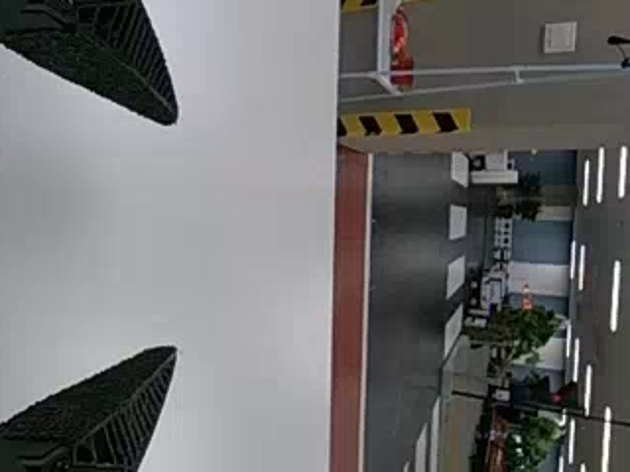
Can you tell how far point x=365, y=297 is from the camera in metres? Tell me briefly.
=> 3.22 m.
need distance point x=365, y=297 to point x=109, y=217
Use metres. Tell me briefly.
=> About 3.01 m.
Please report the distance between the lens and point x=73, y=315. Use metres. Tell me briefly.
=> Depth: 0.28 m.
So how far away from us is point x=109, y=217 in this picture in metres? Answer in a sentence.
=> Its depth is about 0.29 m.
Measure point x=73, y=315 to point x=455, y=240, straight line. Use metres. Tell me briefly.
=> Somewhere around 7.22 m.
Tell me the distance from the camera to point x=455, y=240. Use metres. Tell me briefly.
=> 7.04 m, roughly.
At what distance from the camera does point x=52, y=191 appear in metres? Answer in a sentence.
=> That's 0.26 m.
